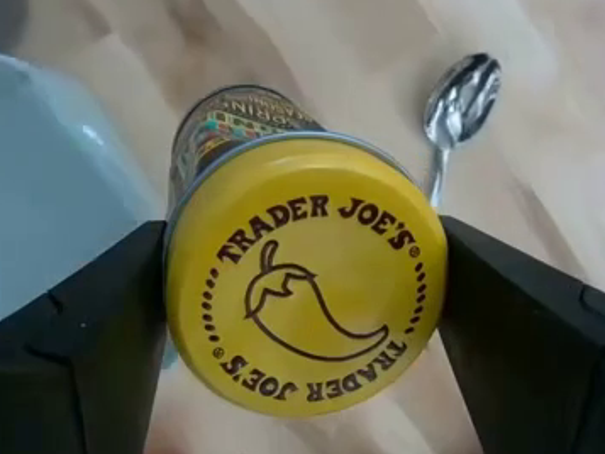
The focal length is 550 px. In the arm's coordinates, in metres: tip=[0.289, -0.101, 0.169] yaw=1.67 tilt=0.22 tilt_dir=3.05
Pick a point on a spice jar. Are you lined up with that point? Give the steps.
Spice jar: pixel (238, 126)
Where the gripper would land: (308, 248)
Gap right in the image ≈ -0.014 m
Gap up in the image ≈ 0.021 m
Image right, in the arm's axes = (cos(yaw), sin(yaw)) = (cos(1.67), sin(1.67)) = (-0.099, 0.995)
Image up, in the arm's axes = (-sin(yaw), cos(yaw)) = (-0.995, -0.099)
Move = gap right × image right + gap up × image up = -0.014 × (-0.099, 0.995) + 0.021 × (-0.995, -0.099) = (-0.020, -0.016) m
New position = tip + move = (0.289, -0.101) + (-0.020, -0.016) = (0.269, -0.117) m
Distance to move = √((-0.020)² + (-0.016)²) = 0.026 m
Lined up (within 0.02 m)? 0.026 ≥ 0.02, so no
